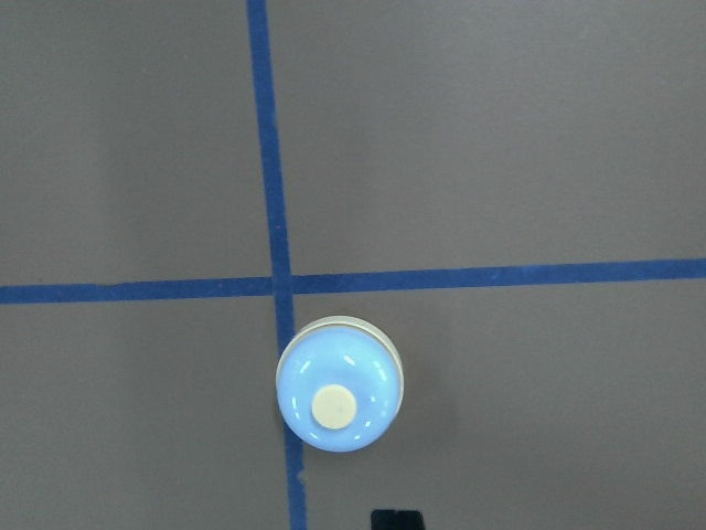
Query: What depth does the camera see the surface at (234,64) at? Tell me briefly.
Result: Its depth is about 26.1 centimeters.
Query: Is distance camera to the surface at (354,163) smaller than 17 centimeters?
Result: Nope.
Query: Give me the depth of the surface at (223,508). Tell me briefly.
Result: Maybe 28.4 centimeters.
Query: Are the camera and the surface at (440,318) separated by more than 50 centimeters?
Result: Nope.
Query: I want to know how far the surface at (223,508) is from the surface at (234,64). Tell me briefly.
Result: It comes to 24.0 centimeters.
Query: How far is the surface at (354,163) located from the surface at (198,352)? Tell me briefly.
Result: roughly 13.2 centimeters
